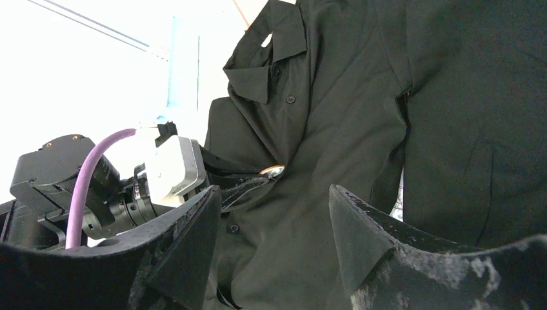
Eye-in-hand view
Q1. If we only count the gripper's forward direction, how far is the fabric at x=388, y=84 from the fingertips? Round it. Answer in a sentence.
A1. The axial distance from the jaws to the fabric at x=388, y=84 is 17 centimetres.

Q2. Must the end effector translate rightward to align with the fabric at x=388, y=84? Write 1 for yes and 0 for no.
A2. 1

